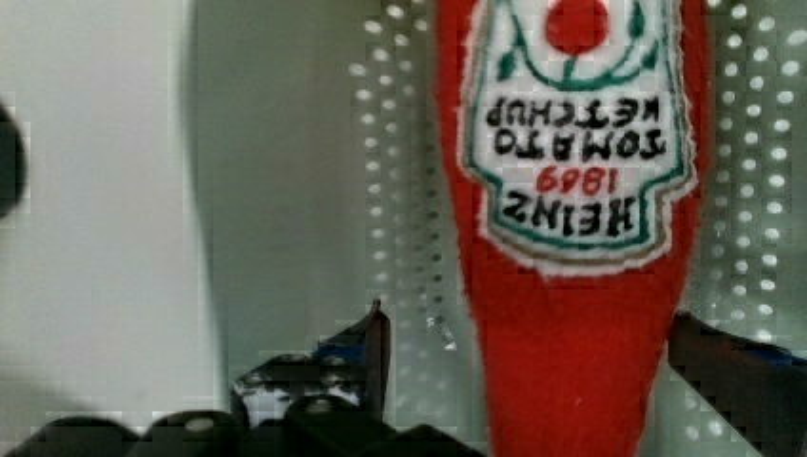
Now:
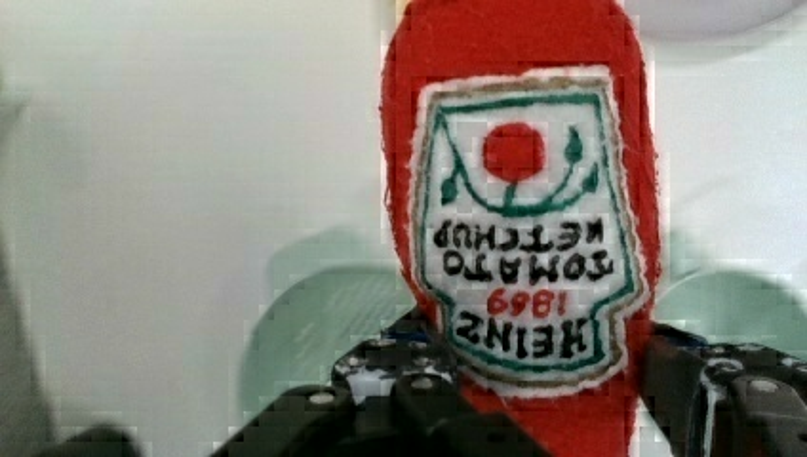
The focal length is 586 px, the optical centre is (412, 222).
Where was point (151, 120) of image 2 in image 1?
out of view
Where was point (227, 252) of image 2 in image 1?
out of view
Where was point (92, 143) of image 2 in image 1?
out of view
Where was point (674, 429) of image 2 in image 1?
on the gripper
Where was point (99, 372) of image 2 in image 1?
out of view
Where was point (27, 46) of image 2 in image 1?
out of view
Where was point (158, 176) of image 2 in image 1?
out of view
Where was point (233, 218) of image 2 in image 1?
out of view
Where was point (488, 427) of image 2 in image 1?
on the gripper
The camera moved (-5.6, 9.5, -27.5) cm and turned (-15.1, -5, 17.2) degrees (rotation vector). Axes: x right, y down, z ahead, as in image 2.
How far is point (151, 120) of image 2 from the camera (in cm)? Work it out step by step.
In image 1: out of view, so can't triangulate
Estimated depth ≈ 40.4 cm
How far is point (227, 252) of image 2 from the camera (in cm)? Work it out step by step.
In image 1: out of view, so can't triangulate
Estimated depth ≈ 41.3 cm
